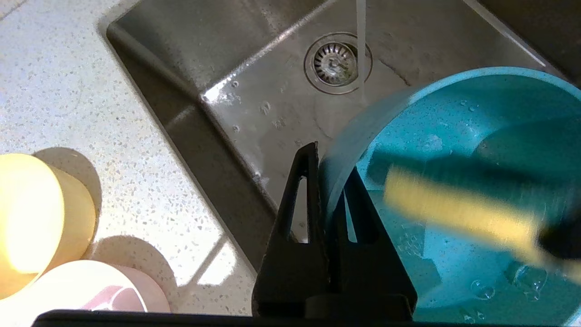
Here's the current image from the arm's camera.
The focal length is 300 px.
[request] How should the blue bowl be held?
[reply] Firmly by its rim, kept steady.
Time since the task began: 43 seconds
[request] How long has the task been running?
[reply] The task has been running for 43 seconds.
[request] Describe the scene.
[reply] A black gripper holds the rim of a blue bowl over a metal sink while water runs down near the drain. A blurry yellow object is moving over the inside of the bowl. A yellow bowl and a pink one sit on the speckled counter to the left.
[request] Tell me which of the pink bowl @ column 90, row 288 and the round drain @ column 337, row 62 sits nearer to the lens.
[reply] pink bowl
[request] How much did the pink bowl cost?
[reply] I can't tell its price from the photo.
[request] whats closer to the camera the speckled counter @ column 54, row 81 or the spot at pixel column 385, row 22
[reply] speckled counter @ column 54, row 81
